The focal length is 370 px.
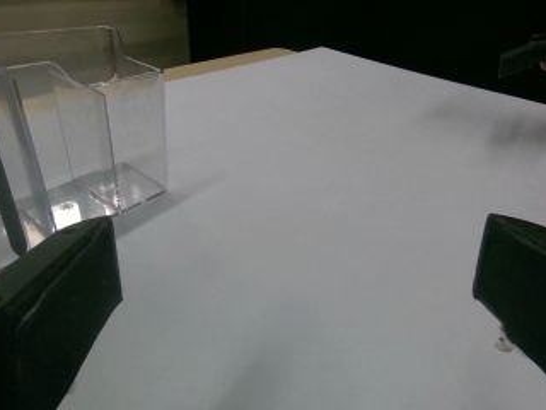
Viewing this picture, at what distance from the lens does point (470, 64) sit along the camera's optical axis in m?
1.111

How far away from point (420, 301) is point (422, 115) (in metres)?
0.321

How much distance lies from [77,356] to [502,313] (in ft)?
0.293

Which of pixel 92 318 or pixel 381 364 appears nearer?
pixel 92 318

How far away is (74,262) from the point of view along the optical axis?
0.229 feet

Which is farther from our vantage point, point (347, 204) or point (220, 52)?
point (220, 52)

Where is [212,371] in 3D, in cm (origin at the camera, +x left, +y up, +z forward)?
(2.7, -7.4, 16.3)

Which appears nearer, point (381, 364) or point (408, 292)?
point (381, 364)

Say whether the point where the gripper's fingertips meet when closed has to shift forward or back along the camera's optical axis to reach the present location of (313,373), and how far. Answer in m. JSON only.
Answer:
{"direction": "forward", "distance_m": 0.055}

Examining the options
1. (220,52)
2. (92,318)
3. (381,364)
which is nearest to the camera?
(92,318)

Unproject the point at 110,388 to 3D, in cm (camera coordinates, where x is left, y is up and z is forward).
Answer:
(6.8, -7.6, 15.0)

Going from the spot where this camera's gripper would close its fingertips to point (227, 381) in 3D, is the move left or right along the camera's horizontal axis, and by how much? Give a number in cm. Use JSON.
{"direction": "left", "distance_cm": 2.5}

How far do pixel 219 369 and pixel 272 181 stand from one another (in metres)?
0.165

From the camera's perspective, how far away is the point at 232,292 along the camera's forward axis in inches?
7.92

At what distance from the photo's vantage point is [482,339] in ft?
0.649

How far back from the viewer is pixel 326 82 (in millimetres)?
531

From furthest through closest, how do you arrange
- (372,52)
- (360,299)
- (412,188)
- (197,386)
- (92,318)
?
(372,52)
(412,188)
(360,299)
(197,386)
(92,318)

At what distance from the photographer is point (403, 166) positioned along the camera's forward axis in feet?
1.148

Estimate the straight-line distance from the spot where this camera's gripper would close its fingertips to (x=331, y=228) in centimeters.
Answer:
15.1

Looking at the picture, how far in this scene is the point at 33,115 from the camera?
16.7 centimetres

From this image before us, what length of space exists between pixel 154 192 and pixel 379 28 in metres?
1.244

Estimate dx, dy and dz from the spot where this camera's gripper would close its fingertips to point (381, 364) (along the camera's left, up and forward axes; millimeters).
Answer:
(-46, -69, 64)

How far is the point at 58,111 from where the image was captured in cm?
17.6

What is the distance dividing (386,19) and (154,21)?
3.598 feet

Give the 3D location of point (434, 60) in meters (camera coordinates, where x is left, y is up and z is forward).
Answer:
(-0.508, 0.456, 1.182)

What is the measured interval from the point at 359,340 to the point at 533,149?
0.370m

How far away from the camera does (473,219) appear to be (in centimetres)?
29.3
